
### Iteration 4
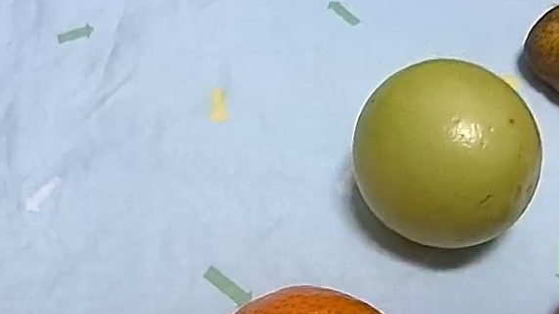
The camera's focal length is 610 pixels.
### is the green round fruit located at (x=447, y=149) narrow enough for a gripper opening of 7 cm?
Yep.

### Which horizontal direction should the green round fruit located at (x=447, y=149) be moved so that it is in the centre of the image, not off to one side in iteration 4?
left


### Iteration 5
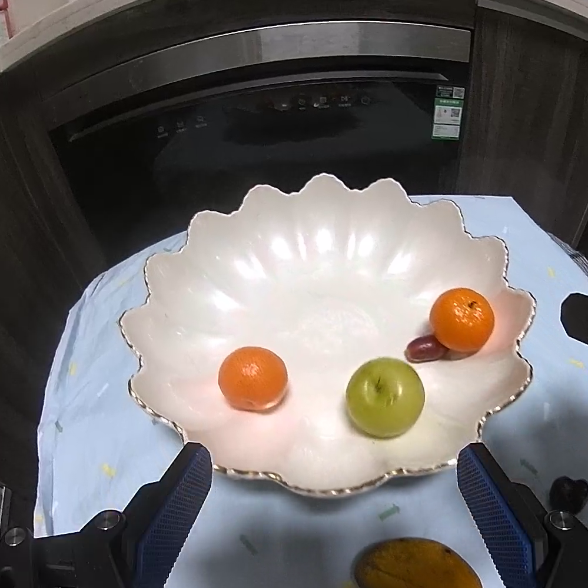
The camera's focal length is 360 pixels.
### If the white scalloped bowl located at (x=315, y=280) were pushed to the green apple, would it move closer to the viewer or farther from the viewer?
closer

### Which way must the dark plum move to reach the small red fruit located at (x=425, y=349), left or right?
left

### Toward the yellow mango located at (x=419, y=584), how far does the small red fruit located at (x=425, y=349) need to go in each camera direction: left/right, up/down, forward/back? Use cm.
left 2.3, down 11.9, back 10.4

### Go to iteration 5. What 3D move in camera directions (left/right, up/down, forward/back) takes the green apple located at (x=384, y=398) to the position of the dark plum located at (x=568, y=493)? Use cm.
right 11.9, down 6.3, back 2.6


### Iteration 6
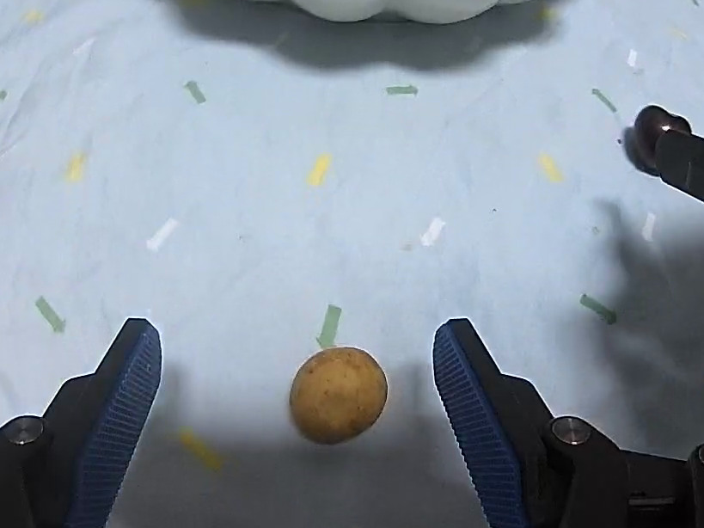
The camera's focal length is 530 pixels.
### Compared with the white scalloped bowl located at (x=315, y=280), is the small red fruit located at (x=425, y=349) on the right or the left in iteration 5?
right

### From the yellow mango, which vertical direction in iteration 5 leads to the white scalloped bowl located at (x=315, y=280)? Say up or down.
up

